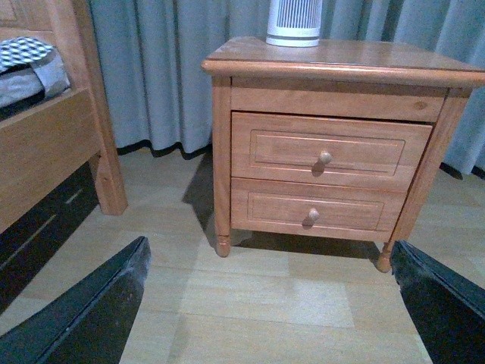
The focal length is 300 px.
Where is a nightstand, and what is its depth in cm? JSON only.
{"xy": [332, 133], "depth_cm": 52.4}
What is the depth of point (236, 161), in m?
0.578
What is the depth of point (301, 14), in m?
0.617
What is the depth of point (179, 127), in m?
1.175
